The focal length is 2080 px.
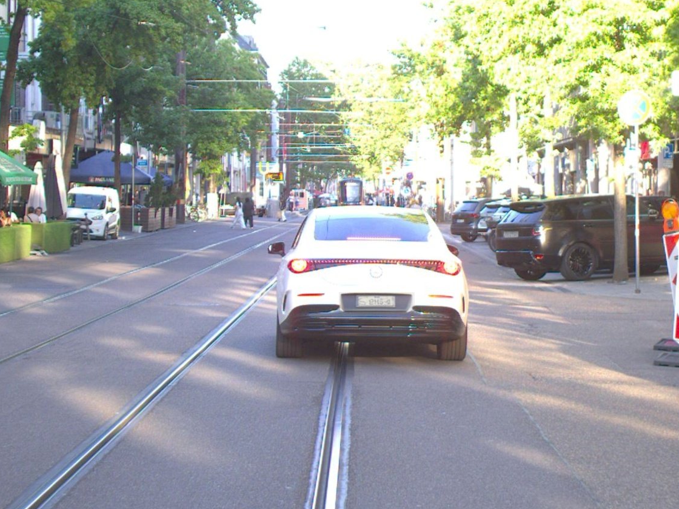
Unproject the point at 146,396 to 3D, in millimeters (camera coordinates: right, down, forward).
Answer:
(-1484, 1085, 15999)

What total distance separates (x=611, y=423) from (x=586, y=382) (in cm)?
339

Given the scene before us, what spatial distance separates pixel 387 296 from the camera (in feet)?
61.2

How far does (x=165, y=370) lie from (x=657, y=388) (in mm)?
4347

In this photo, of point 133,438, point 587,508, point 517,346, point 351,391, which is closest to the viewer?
point 587,508

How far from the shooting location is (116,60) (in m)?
71.9

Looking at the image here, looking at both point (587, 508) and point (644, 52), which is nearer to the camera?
point (587, 508)

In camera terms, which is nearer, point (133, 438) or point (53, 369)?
point (133, 438)

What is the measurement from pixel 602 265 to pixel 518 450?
2922 cm

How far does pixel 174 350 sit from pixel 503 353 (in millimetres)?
3324

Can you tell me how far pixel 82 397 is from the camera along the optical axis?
15750 millimetres

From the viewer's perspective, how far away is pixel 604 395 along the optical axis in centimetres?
1669

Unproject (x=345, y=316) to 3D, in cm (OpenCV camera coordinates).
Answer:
(5, 55, 1862)

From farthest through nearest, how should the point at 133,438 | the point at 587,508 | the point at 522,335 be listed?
the point at 522,335 > the point at 133,438 > the point at 587,508

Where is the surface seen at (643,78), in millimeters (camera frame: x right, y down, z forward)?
(5908, -3398, 40232)

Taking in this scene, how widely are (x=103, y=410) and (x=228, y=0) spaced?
53.1 m

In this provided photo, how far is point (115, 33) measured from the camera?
67.5 m

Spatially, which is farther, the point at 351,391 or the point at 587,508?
the point at 351,391

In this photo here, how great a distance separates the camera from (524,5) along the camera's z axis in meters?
40.8

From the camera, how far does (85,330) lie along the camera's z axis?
78.8ft

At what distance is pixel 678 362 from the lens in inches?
795

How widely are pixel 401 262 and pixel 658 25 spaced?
24346 millimetres

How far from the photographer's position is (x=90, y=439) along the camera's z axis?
13.1 m
